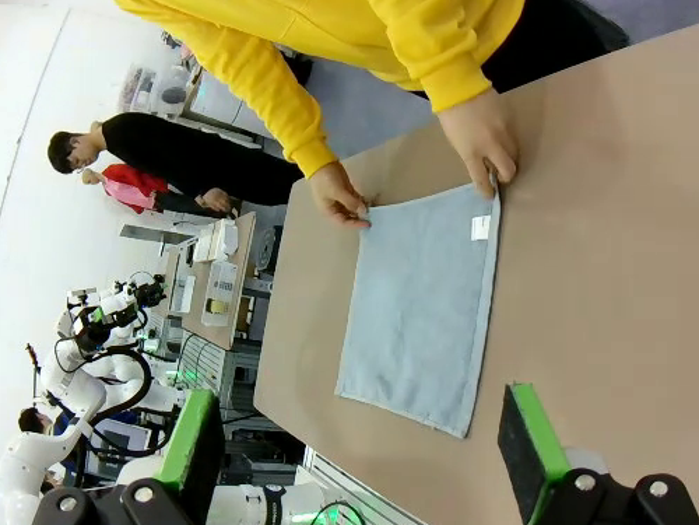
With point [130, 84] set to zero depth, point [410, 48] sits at -4.28 meters.
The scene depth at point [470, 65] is 0.58 meters.
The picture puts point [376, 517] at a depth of 0.92 meters.
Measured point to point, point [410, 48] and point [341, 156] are 2.62 meters apart.
